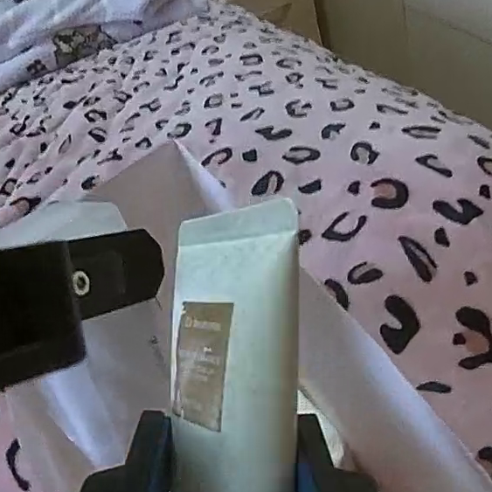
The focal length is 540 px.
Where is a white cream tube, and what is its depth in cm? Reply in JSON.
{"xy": [232, 379], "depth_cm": 10.2}
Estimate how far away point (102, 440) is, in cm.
15.0
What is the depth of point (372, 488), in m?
0.093
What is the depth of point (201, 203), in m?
0.243
